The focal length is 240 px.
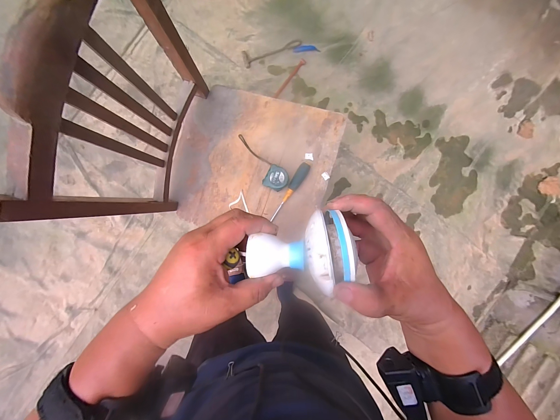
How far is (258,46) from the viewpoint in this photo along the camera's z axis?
3.635 feet

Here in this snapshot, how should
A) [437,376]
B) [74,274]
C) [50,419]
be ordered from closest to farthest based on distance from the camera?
[50,419]
[437,376]
[74,274]

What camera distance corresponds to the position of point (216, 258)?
207 millimetres

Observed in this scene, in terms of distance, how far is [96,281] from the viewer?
1.078 meters

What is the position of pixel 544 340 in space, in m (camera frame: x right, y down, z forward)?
(1.283, 0.634, 1.147)

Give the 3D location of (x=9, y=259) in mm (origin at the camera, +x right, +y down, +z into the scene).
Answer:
(-1204, 221, 1052)

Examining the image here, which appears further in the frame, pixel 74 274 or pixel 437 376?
pixel 74 274

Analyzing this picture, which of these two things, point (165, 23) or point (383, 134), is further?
point (383, 134)

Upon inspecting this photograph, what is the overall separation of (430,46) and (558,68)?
1.991 ft

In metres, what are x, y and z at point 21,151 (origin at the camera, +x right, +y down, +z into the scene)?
(-0.276, -0.062, 0.252)

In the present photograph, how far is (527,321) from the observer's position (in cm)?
117.5

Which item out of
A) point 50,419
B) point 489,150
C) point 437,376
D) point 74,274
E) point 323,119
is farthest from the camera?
point 489,150

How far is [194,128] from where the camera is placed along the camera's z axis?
2.164 ft

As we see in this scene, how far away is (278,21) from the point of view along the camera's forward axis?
1113 millimetres

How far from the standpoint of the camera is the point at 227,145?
671 mm

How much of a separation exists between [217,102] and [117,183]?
0.727 meters

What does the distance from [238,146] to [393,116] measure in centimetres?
90.8

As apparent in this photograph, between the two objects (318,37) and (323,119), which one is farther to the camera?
(318,37)

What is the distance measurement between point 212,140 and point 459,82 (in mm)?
1253

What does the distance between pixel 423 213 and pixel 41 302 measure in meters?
1.864

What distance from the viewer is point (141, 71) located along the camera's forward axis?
1064mm

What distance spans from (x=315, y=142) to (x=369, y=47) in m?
0.811

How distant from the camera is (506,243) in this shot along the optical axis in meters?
1.232
